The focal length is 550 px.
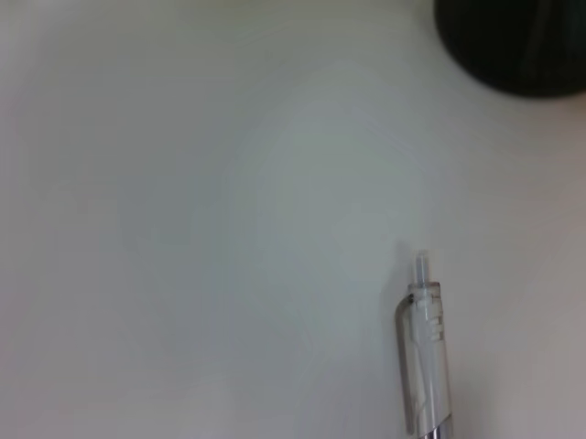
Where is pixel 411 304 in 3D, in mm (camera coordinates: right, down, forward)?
(39, 29, 195)

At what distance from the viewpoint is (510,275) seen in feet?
0.640

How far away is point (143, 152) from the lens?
22.0 cm

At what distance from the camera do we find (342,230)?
205 mm

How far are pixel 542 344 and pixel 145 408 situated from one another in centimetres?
13.9

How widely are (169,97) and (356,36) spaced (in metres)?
0.078

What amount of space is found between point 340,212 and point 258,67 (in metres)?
0.068

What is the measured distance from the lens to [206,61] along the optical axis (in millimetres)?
224

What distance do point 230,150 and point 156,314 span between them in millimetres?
68

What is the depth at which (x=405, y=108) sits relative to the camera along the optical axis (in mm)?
211

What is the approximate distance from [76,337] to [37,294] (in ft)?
0.077

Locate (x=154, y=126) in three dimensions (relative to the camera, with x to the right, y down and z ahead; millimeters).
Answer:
(-58, -37, 221)

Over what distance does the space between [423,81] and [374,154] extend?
3.4 cm

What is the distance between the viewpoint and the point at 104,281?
0.211 m

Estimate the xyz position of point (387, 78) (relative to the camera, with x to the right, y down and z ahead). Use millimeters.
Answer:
(34, -55, 214)

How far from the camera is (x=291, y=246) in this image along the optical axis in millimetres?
206

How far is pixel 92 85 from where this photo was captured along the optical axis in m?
0.228

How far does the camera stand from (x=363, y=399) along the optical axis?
19.0 centimetres
